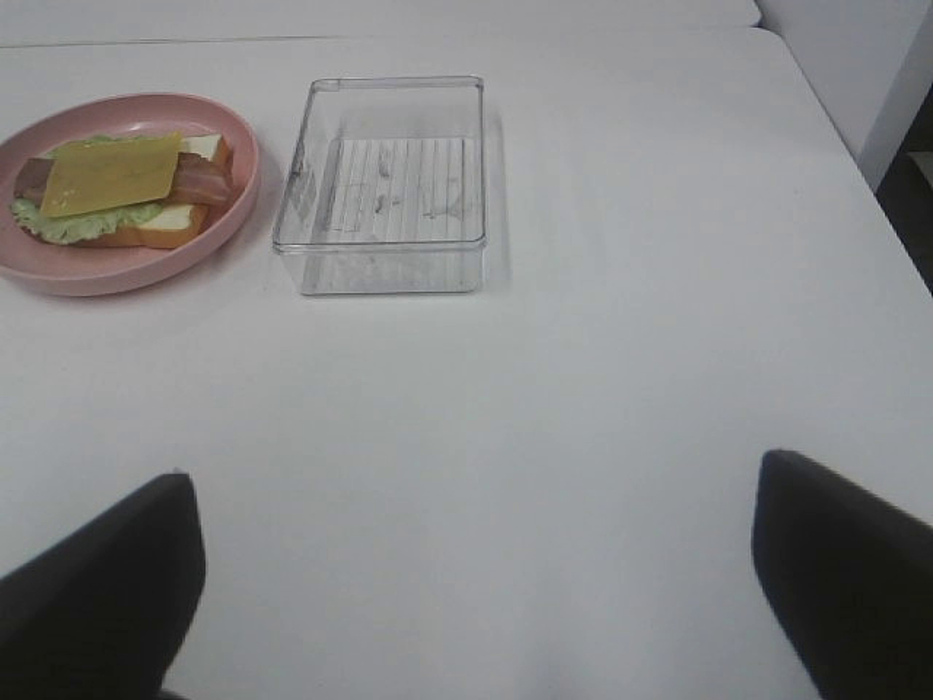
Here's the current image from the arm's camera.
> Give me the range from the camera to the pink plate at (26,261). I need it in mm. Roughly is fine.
It's about 492 mm away.
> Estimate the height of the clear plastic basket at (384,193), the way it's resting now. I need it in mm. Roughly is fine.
It's 41 mm tall.
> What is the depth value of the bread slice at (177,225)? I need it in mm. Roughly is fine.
The bread slice at (177,225) sits about 489 mm away.
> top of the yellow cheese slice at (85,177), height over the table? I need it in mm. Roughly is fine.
Its top is 34 mm up.
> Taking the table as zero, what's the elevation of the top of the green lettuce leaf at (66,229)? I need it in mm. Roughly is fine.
Its top is 31 mm up.
